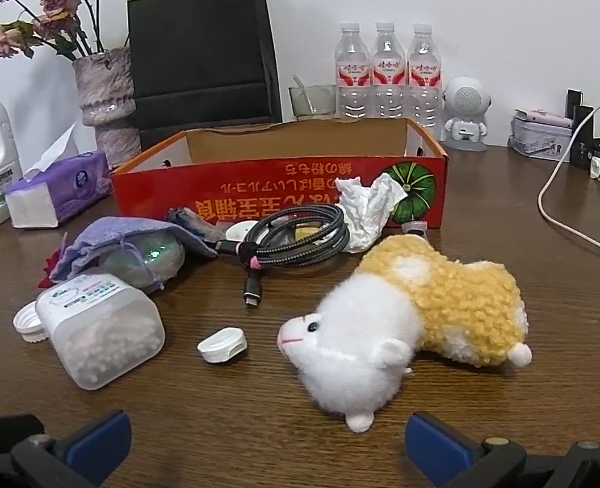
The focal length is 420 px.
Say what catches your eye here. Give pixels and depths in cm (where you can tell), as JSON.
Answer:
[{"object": "yellow-white plush animal", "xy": [410, 320], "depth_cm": 20.0}, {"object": "small white case", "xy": [221, 345], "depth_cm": 23.6}, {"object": "coiled black cable", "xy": [297, 237]}, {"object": "white screw lid", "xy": [28, 324], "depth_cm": 26.7}, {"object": "purple knit pouch", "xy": [121, 240], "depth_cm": 27.3}, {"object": "black paper bag", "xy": [206, 53], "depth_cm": 68.0}]

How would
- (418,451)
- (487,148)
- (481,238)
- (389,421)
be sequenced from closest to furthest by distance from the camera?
(418,451), (389,421), (481,238), (487,148)

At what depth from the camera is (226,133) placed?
0.599 meters

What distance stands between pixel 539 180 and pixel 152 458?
60.8cm

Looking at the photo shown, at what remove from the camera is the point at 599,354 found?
221 millimetres

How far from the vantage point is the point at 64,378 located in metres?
0.235

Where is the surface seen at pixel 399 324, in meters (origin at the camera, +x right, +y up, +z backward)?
(0.048, -0.037, -0.195)

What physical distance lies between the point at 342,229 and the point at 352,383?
165 millimetres

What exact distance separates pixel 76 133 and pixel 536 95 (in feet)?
3.322

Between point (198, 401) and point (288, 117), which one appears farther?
point (288, 117)

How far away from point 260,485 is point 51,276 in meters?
0.227

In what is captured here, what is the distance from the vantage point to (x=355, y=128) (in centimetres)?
57.9

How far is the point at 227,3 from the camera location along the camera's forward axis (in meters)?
0.640

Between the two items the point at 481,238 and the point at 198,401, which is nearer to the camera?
the point at 198,401

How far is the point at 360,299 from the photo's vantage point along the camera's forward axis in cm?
20.6

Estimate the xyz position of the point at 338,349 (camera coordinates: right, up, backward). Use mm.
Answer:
(18, -47, -185)

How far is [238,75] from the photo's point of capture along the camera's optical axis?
688mm

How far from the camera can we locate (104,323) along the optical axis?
0.220 metres
